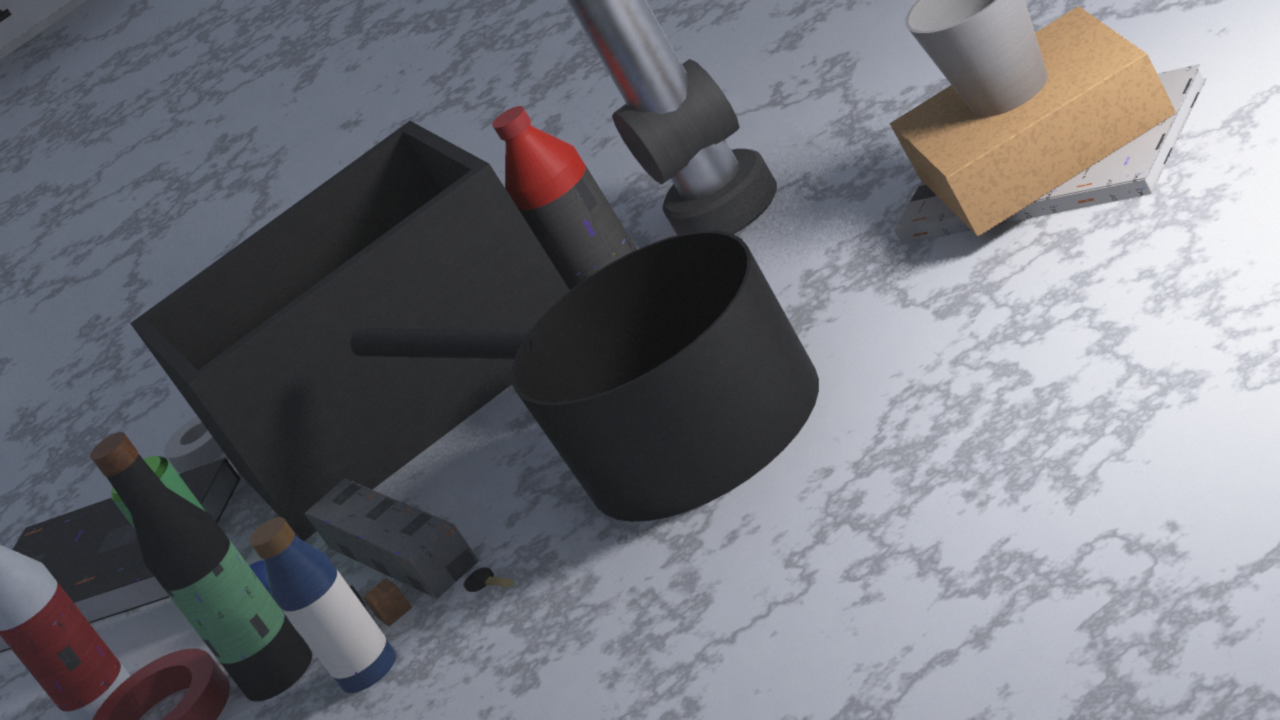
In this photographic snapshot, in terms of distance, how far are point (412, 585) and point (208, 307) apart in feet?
1.321

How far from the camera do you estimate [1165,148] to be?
2037mm

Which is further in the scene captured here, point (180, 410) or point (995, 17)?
point (180, 410)

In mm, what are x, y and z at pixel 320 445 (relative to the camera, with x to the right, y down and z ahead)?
(-260, 69, 2231)

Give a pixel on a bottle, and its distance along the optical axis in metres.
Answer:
(559, 199), 2.273 metres

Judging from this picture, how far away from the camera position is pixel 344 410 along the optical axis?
87.87 inches

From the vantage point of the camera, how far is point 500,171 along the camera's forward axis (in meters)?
2.679

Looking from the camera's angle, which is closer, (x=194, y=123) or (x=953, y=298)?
(x=953, y=298)

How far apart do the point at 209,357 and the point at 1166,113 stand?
0.850m

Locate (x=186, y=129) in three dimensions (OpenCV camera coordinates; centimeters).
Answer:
(-54.3, -27.6, 329.1)

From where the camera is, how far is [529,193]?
227.0 centimetres

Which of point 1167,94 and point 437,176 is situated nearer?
point 1167,94

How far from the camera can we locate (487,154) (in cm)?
273.2

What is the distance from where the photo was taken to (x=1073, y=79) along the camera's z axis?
205.4 centimetres

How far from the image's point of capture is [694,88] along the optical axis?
227.0cm

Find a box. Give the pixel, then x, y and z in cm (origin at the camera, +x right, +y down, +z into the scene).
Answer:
[1041, 132], at (29.7, -16.8, 203.3)

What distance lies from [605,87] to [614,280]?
654mm

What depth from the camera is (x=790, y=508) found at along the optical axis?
1907 mm

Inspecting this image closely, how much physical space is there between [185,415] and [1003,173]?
90.6 centimetres
